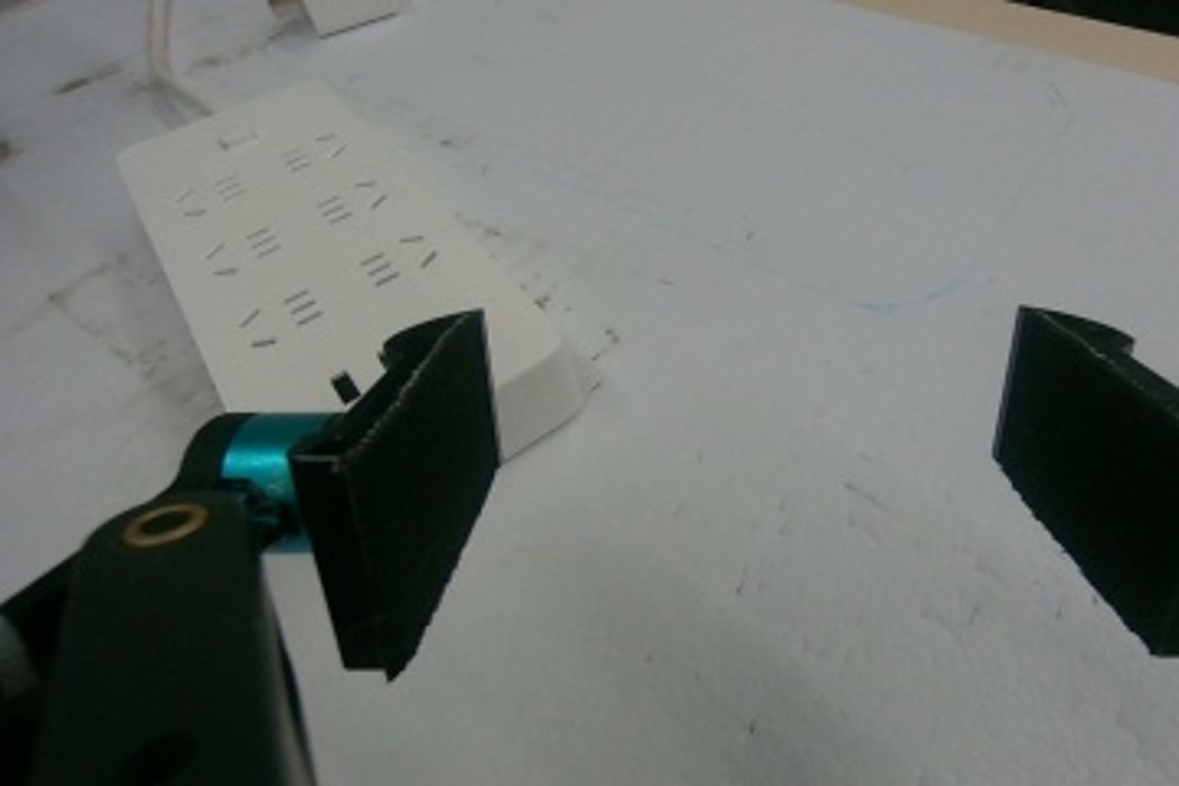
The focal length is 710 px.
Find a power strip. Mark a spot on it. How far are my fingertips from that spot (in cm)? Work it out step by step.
Where the fingertips would meet: at (746, 433), depth: about 11.2 cm
Power strip: at (316, 253), depth: about 23.2 cm
Forward = object depth - fingertip depth = 23.2 - 11.2 = 12.0 cm
Right of the fingertips: about -13.1 cm
Down from the fingertips: about -5.2 cm
Straight-line distance = sqrt(forward^2 + right^2 + down^2) = sqrt(12.0^2 + (-13.1)^2 + (-5.2)^2) = 18.5 cm
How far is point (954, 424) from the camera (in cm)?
20.8
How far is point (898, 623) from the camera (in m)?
0.172
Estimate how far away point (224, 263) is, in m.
0.233
